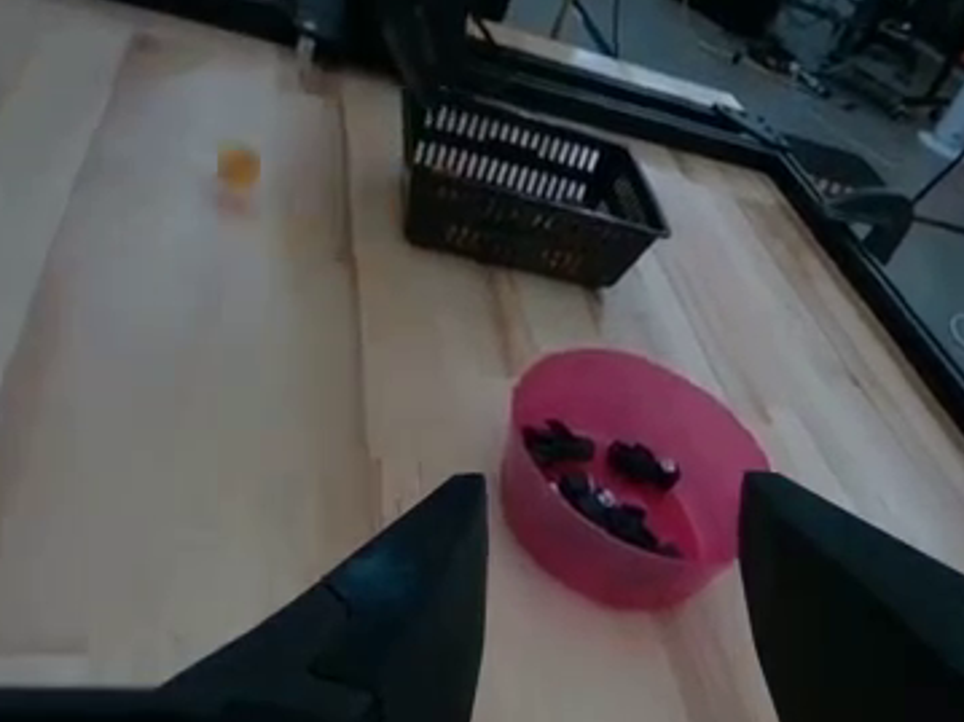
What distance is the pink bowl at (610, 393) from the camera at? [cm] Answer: 40.9 cm.
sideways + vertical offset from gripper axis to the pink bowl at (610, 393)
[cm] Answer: 2.8 cm to the right, then 10.4 cm down.
